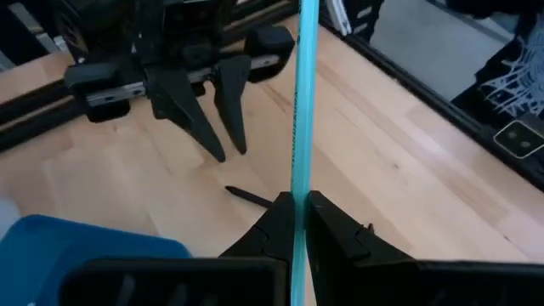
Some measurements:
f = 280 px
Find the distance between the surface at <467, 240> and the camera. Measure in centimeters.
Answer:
32.0 cm
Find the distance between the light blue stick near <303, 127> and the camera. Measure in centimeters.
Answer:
10.3 cm
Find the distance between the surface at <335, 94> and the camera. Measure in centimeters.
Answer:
44.1 cm
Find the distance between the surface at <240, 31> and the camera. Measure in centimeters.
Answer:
50.6 cm
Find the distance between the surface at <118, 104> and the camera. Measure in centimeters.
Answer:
23.7 cm
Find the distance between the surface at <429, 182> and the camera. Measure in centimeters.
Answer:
36.0 cm
